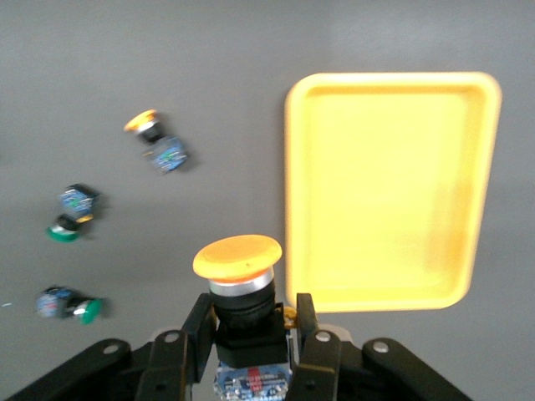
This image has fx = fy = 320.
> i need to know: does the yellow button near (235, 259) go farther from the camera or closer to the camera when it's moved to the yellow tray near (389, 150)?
farther
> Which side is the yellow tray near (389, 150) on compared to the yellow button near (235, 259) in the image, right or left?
right
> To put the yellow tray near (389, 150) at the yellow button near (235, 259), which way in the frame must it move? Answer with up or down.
down
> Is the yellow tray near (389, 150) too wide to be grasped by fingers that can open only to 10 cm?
yes
